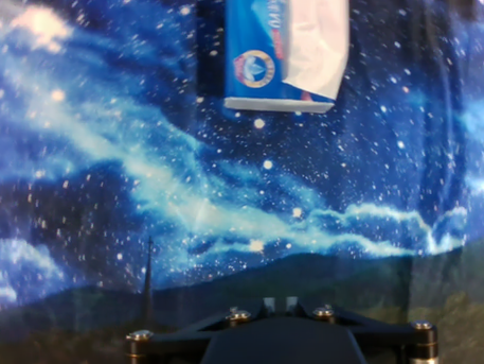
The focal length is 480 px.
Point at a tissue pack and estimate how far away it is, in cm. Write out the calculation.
Position in the image: (286, 19)
Opposite edges: (227, 48), (348, 50)
Size in pixels = sqrt((348 - 227)^2 + (50 - 48)^2) = 121 px
Physical size: about 10.0 cm
Distance = focal length * physical size / size in pixels = 480 * 10.0 / 121 = 39.7 cm
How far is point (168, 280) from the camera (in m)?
0.430
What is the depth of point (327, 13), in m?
0.393
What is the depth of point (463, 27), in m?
0.469
